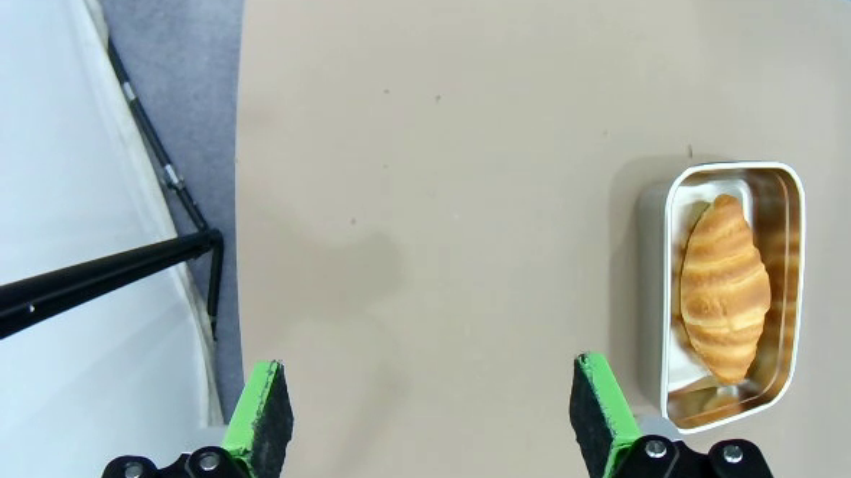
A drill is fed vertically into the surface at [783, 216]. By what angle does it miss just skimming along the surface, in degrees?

11

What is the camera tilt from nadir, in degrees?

8

